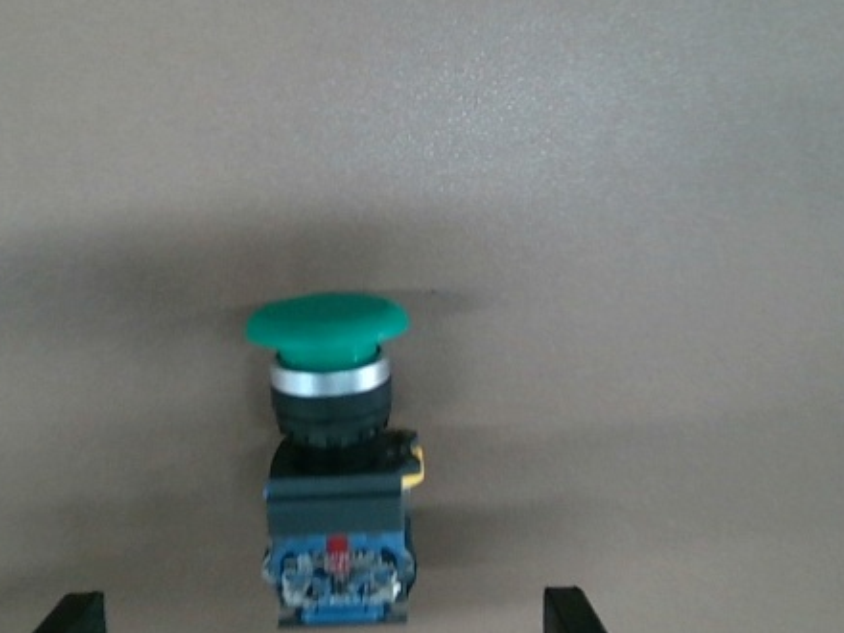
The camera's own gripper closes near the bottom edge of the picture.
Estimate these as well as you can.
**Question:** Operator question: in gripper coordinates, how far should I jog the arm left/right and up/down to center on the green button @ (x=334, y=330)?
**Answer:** The gripper should go 0.2 centimetres right and 5.9 centimetres up.

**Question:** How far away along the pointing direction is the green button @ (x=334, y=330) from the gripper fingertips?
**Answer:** Around 1.8 centimetres to go.

